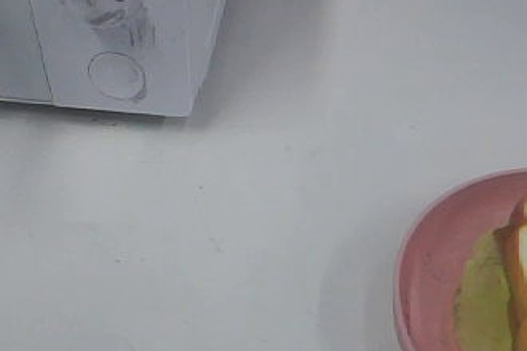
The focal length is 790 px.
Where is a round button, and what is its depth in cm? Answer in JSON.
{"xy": [118, 77], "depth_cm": 50.3}
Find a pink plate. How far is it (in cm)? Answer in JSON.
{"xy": [438, 244], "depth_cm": 45.3}
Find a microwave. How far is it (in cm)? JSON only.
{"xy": [66, 13], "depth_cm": 47.2}
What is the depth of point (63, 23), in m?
0.477
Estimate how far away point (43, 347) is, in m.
0.427
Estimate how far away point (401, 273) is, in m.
0.431
